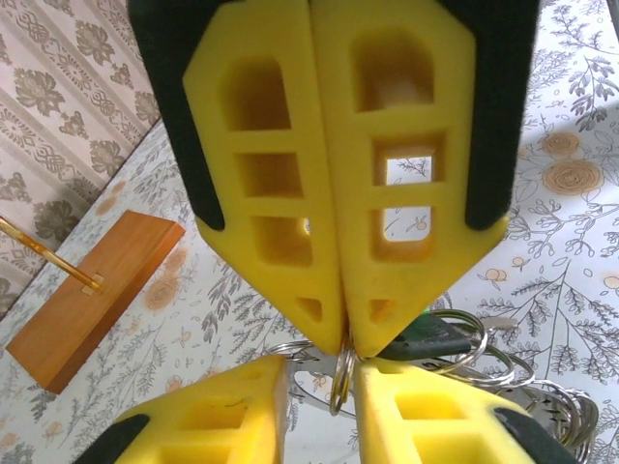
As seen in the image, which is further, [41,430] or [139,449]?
[41,430]

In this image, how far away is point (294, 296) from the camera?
0.070 metres

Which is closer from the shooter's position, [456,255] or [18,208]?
[456,255]

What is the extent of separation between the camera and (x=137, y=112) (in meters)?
0.710

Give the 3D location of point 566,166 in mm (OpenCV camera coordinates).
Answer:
(207, -54, 304)

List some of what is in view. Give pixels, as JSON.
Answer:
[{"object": "green-headed key", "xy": [430, 333]}]

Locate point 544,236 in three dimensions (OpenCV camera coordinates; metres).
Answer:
(0.170, 0.003, 0.275)

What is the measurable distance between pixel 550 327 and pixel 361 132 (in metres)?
0.244

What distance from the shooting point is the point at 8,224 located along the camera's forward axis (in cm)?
34.6

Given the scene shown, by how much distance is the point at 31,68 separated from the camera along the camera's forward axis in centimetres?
55.7

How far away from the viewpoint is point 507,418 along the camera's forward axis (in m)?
0.060

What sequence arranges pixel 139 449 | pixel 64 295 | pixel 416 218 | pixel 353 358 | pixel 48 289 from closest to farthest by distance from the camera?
pixel 139 449
pixel 353 358
pixel 416 218
pixel 64 295
pixel 48 289

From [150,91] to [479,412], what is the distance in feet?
2.683

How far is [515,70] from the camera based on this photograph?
4.4cm

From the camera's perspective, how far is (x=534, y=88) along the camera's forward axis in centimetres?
37.4

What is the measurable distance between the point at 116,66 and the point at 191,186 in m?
0.756

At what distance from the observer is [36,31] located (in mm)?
564

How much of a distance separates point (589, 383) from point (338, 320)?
0.217m
